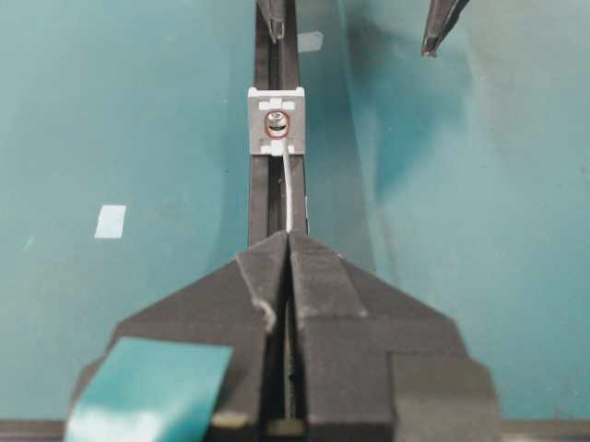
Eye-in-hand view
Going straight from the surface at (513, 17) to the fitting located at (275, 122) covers 21.6 centimetres.
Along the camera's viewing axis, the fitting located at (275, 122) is 20.8 centimetres out.
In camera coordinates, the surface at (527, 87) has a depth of 30.8 centimetres.
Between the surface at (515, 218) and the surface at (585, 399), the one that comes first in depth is the surface at (585, 399).
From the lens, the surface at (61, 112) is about 29.0 centimetres away.
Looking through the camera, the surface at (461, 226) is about 24.8 centimetres away.
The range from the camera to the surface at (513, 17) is 35.1 centimetres.
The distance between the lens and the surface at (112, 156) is 27.1 centimetres.
